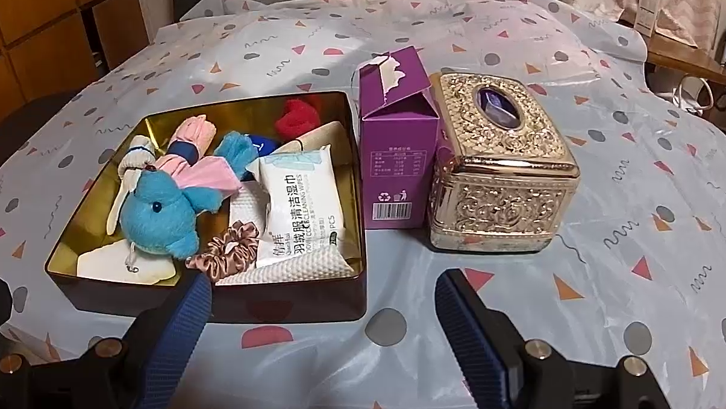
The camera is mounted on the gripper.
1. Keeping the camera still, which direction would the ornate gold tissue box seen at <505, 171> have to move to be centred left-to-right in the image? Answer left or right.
Left.
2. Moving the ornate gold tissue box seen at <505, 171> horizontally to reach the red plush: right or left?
Left.
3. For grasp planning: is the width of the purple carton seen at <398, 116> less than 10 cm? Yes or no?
Yes.
